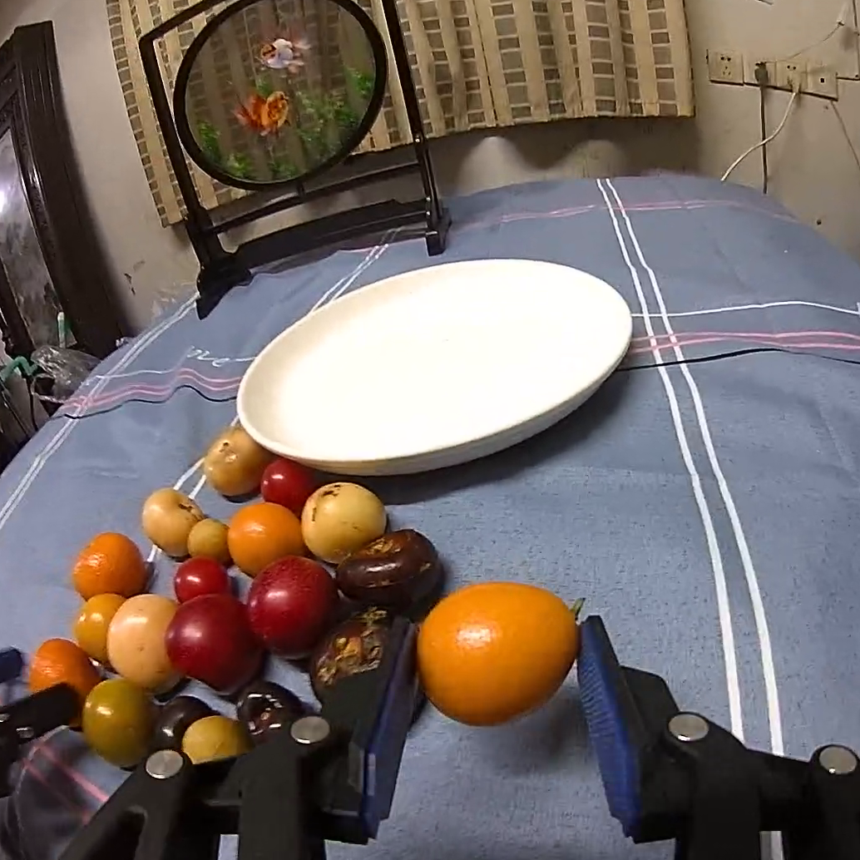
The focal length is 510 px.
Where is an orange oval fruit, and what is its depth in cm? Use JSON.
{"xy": [496, 652], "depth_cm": 11.1}
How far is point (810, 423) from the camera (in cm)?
23.4
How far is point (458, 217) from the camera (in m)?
0.625
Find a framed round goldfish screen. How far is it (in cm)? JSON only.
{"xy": [280, 93], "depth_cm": 44.3}
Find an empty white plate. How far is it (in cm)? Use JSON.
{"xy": [434, 363], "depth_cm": 33.3}
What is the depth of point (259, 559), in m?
0.210
